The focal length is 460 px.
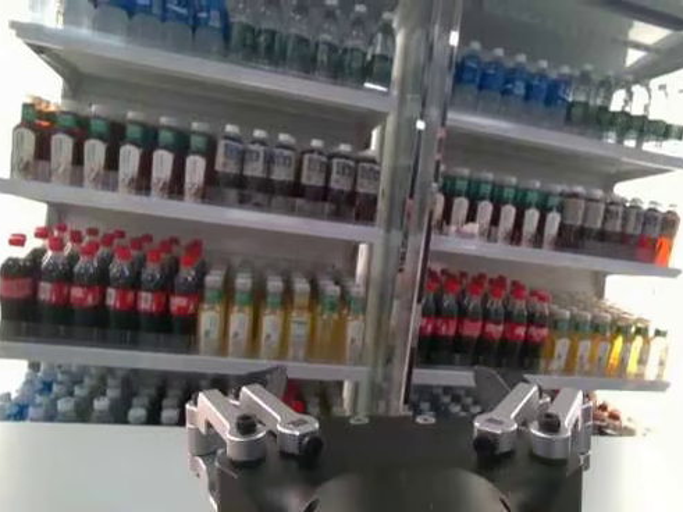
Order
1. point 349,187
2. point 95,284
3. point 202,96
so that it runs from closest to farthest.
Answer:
point 95,284, point 349,187, point 202,96

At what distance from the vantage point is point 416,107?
1.152m

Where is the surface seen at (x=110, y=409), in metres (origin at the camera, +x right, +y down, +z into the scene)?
(-0.561, 0.373, 1.118)

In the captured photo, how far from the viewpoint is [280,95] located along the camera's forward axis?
1.193 m

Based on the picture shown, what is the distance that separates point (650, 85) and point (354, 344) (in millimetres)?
1230

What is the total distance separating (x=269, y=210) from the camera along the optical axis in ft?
3.772

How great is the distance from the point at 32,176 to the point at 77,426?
734 millimetres

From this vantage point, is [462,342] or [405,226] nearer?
[405,226]

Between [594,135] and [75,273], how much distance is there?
148.5cm

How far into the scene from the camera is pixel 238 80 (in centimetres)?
112.3

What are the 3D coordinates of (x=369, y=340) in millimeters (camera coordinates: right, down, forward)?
(73, 219, 1193)

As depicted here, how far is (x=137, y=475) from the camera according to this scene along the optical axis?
0.487 metres

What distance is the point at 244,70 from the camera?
1121 millimetres

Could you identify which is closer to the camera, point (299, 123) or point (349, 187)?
point (349, 187)

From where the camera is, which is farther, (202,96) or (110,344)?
(202,96)

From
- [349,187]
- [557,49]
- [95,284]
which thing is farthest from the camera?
[557,49]

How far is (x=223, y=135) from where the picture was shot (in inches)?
44.90

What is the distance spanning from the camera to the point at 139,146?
43.21 inches

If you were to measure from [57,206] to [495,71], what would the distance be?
4.327 feet

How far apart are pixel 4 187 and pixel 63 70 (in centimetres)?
42.6

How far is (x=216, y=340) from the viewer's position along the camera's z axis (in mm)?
1123

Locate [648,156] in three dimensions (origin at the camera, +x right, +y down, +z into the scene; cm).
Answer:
(94.5, -30.5, 137.7)

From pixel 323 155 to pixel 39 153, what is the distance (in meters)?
0.655
